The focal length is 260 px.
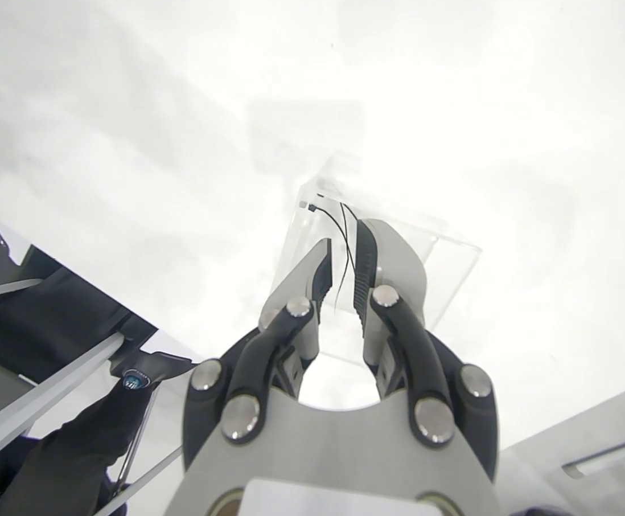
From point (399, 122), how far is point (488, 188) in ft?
0.223

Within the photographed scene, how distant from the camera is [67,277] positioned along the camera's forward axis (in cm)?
61.6

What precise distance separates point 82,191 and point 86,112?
5.2cm

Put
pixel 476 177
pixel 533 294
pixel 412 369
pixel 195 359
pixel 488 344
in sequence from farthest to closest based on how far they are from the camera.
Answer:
pixel 195 359
pixel 488 344
pixel 533 294
pixel 476 177
pixel 412 369

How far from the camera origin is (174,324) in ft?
0.735

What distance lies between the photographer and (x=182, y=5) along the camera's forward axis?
0.128 meters

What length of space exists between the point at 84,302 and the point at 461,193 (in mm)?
756

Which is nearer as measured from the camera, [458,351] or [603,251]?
[603,251]

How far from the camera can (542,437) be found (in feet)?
3.655

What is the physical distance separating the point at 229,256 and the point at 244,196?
1.81 inches

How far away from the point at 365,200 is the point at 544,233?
0.384 feet

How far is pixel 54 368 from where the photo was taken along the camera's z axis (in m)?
0.592

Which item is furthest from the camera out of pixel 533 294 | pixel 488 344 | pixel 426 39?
pixel 488 344

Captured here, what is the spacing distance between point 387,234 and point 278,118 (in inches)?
3.92

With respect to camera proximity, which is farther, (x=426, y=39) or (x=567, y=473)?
(x=567, y=473)

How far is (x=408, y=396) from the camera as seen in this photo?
63 mm

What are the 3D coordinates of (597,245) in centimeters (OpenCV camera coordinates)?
(18.4, -0.8, 14.4)

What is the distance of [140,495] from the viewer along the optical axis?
1.863 metres

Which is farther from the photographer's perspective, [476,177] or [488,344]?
[488,344]

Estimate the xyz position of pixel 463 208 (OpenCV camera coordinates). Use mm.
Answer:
(96, -32, 148)

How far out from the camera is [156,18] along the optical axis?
133mm

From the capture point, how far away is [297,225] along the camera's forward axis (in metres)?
0.171

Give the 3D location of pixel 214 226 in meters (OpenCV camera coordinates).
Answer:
(-0.066, -0.023, 0.181)
